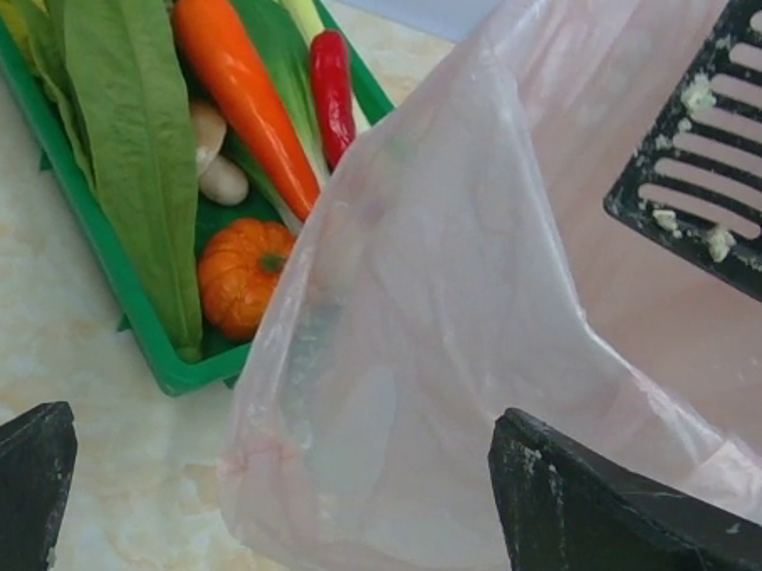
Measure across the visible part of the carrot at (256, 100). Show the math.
Actual size ≈ 3.5 cm
Endpoints: (225, 117), (276, 91)
Apparent size = √((276 - 225)² + (117 - 91)²) = 57 px
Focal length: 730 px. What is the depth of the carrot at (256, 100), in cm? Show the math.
Distance = focal length × actual size / apparent size = 730 × 3.5 / 57 = 44.8 cm
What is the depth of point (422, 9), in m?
0.675
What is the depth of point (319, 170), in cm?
47.1
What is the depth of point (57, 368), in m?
0.424
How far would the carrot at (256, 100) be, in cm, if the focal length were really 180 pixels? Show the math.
Distance = focal length × actual size / apparent size = 180 × 3.5 / 57 = 11.1 cm
